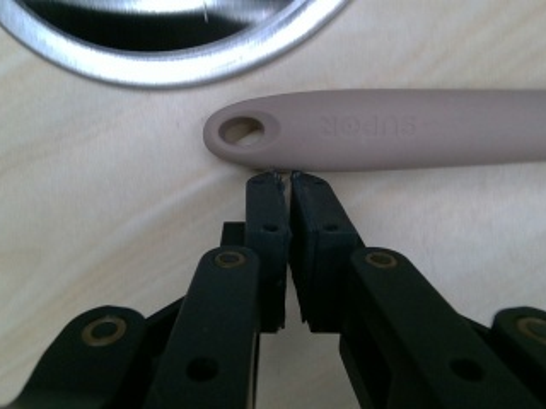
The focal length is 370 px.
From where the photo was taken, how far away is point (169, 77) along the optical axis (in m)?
0.106

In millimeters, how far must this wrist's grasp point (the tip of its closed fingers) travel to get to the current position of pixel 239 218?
17

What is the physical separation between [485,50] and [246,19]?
0.225 ft

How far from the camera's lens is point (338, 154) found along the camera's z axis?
92mm

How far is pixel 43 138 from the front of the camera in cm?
10.9

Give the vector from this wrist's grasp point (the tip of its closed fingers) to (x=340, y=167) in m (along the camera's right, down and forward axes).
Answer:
(0.011, -0.016, -0.020)

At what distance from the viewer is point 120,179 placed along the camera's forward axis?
10.9cm

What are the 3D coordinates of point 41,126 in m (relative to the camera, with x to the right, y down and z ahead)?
(-0.070, -0.024, 0.109)

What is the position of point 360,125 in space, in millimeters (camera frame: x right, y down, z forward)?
(22, -20, 95)

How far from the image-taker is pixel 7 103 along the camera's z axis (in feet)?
0.357

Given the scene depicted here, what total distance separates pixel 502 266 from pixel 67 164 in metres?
0.131

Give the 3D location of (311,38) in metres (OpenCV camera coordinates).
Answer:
(0.011, -0.048, 0.108)

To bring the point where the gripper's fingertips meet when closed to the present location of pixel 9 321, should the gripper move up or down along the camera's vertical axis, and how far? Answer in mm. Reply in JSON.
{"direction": "down", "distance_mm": 30}

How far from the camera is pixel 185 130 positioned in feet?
0.353

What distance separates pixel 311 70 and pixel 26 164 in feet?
0.298

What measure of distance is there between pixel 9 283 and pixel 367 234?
0.363ft

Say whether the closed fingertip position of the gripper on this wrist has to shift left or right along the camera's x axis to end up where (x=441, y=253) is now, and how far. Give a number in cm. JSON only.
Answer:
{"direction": "right", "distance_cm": 4.2}

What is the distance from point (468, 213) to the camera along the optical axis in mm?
108

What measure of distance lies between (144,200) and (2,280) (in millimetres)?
52

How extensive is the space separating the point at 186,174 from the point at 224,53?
0.037 meters

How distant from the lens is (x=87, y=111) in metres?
0.108

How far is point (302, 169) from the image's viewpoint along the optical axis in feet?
0.311
